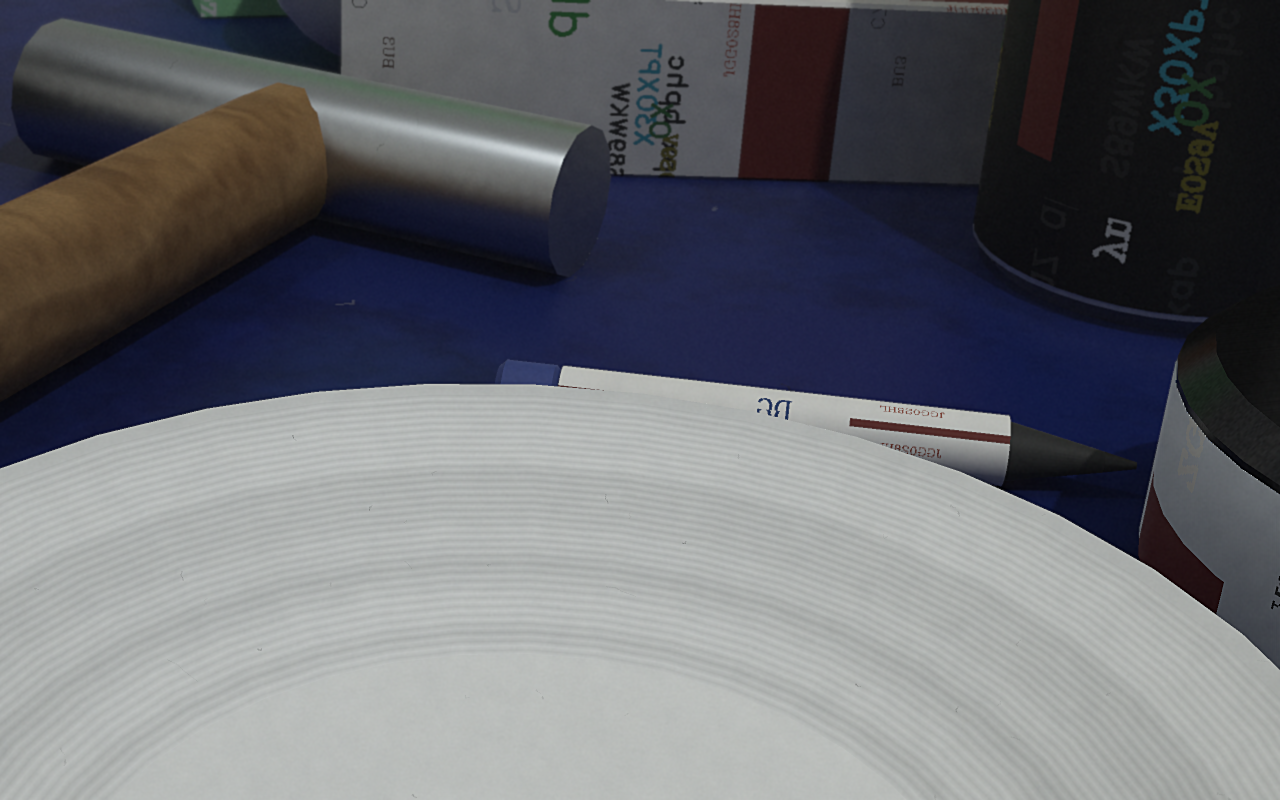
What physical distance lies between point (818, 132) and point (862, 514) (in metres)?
0.168

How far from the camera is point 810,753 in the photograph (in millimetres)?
211

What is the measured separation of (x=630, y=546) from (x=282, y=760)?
5.2 centimetres

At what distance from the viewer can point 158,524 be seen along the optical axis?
22.1 cm

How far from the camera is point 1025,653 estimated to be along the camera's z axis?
0.213 meters

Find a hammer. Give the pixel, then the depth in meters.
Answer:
(253, 179), 0.315 meters

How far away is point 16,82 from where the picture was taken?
13.95 inches

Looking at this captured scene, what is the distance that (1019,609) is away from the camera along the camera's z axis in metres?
0.217

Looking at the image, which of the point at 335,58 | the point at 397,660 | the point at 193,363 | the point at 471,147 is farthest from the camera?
the point at 335,58

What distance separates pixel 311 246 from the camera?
341mm

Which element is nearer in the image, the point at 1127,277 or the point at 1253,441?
the point at 1253,441

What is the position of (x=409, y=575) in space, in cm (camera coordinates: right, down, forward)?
(-2.7, 2.1, 22.8)

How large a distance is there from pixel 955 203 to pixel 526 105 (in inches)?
3.48

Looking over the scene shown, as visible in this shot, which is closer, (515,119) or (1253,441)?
(1253,441)

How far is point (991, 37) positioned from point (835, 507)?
0.578 ft

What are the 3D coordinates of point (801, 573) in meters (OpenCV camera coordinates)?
(0.019, 0.021, 0.229)

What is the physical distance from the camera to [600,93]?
376mm

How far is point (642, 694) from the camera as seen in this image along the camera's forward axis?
0.716 ft
